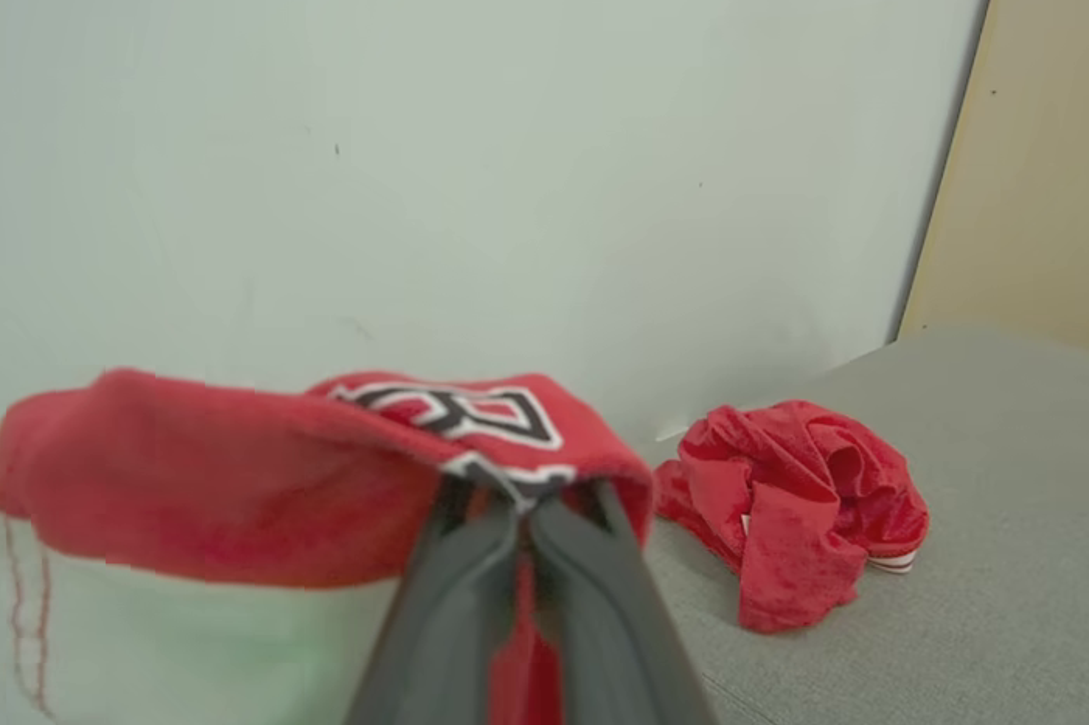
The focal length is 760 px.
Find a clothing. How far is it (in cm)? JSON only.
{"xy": [789, 488], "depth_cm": 53.5}
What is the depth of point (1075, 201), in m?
1.37
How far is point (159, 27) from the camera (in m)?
0.53
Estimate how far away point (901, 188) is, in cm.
149.2
